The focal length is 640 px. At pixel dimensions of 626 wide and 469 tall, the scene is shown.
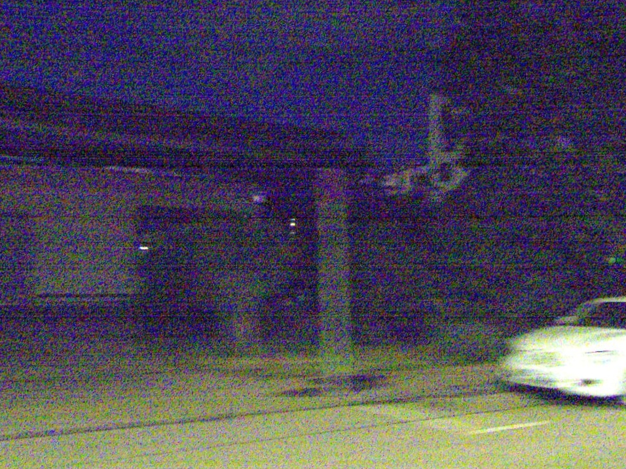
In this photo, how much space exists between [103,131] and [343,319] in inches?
290

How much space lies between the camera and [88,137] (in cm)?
1811

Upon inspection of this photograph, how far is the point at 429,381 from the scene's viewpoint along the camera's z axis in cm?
911

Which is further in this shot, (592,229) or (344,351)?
(592,229)

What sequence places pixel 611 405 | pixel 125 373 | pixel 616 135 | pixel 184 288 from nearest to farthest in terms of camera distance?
pixel 611 405 < pixel 125 373 < pixel 184 288 < pixel 616 135

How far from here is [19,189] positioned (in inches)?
708

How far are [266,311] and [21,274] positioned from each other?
733 centimetres

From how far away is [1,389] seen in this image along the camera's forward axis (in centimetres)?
748

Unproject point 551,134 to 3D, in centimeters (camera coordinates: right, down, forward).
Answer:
(519, -208, 1472)

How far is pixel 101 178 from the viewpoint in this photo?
63.5 feet

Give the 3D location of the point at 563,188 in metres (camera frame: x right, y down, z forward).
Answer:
(5.60, -0.96, 14.98)

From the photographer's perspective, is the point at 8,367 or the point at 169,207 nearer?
the point at 8,367

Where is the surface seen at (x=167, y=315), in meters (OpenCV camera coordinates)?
(-2.98, 1.58, 12.90)

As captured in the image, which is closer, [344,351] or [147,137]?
[344,351]

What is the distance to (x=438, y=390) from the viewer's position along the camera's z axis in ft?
28.8

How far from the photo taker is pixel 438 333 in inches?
478

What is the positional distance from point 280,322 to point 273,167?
11312 millimetres

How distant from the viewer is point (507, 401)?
806 cm

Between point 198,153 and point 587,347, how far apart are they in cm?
1427

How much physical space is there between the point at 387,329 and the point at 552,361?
234 inches

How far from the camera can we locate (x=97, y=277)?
19.1 metres

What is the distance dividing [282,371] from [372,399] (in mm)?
1930

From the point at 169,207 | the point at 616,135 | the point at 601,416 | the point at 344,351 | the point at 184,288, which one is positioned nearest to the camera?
the point at 601,416
